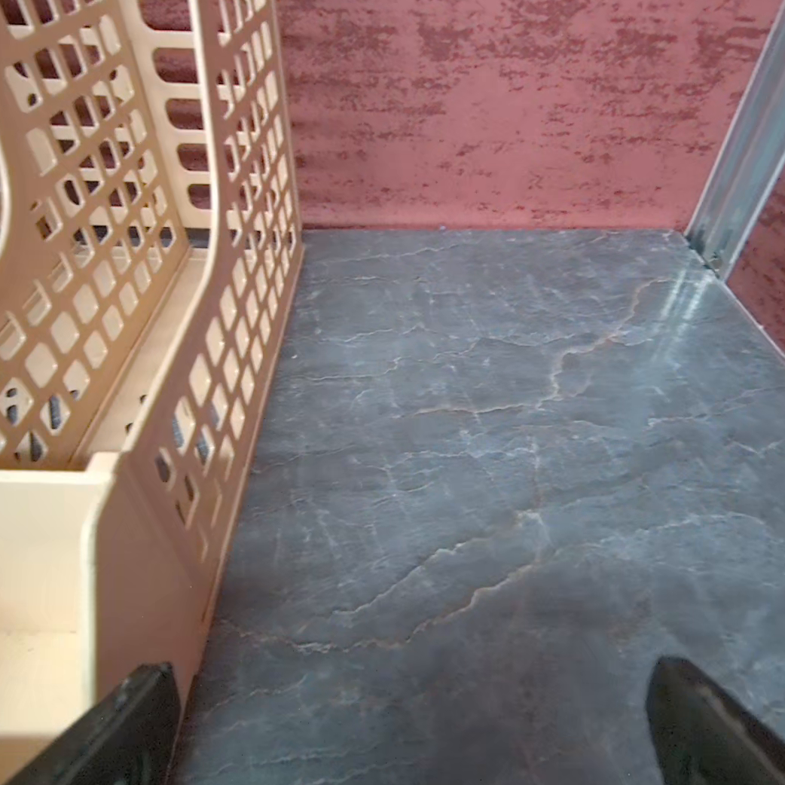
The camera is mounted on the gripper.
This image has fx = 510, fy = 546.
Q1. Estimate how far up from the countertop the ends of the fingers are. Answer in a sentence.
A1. I'd estimate 9 centimeters.

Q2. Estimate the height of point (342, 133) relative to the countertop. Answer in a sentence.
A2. It's 6 centimeters up.

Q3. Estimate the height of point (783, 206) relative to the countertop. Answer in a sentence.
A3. Its height is 3 centimeters.

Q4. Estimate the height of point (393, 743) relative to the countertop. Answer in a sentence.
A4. Its height is 0 centimeters.

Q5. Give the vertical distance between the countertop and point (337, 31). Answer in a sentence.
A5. Its height is 12 centimeters.

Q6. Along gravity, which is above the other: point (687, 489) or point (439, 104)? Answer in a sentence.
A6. It's point (439, 104).

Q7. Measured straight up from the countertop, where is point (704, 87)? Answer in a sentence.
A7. It's 9 centimeters up.

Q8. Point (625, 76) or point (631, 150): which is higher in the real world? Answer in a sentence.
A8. It's point (625, 76).

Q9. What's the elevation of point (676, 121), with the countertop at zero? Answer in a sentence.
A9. Its height is 7 centimeters.

